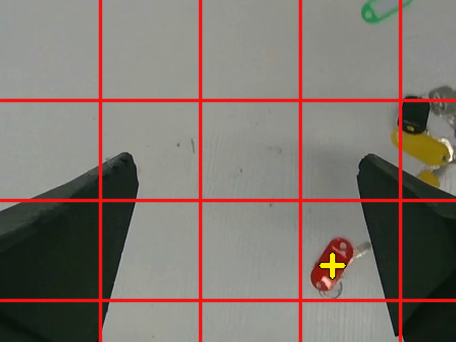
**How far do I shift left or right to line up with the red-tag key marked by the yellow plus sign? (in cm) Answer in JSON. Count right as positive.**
{"right_cm": 7.2}

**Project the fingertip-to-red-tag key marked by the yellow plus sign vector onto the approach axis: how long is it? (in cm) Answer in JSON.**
{"estimate_cm": 3.6}

